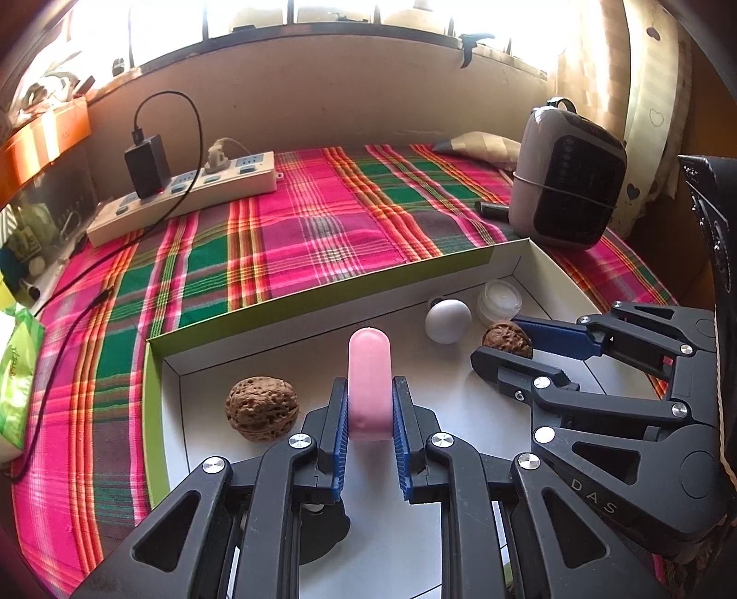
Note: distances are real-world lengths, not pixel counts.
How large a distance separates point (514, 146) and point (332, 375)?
16.99 inches

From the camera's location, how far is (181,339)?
117 mm

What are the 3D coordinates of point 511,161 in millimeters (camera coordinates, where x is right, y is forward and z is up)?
(219, 348, 232)

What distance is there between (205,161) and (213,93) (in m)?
0.120

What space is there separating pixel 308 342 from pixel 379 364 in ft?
0.179

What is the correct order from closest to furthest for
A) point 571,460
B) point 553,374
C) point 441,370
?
point 571,460
point 553,374
point 441,370

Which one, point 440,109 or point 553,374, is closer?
point 553,374

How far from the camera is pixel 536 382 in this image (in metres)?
0.101

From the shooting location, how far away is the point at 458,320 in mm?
143

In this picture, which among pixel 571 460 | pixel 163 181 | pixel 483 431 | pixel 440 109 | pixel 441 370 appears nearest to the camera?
pixel 571 460

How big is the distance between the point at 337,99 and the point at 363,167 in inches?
6.96

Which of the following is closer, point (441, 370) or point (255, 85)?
point (441, 370)

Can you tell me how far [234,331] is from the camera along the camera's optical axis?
12.9 cm

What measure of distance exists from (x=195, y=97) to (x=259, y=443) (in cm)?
48.8

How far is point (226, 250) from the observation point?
0.204m

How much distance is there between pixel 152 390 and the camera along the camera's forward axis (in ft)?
0.317

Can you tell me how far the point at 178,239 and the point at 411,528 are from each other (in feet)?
0.941

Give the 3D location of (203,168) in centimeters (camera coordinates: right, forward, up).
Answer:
(-20.0, 27.1, 17.7)

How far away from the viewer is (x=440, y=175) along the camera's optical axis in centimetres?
32.4

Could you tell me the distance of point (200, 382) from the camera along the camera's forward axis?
0.132 meters

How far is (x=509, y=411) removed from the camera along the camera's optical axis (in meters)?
0.130

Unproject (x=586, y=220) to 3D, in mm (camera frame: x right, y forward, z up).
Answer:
(205, 198, 88)

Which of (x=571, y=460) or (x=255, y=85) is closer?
(x=571, y=460)
